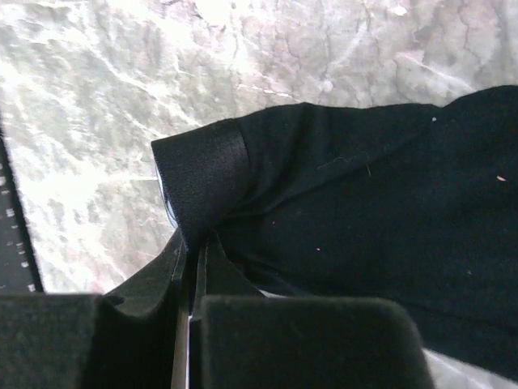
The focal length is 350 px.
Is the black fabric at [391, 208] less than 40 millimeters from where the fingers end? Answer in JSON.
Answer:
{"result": false}
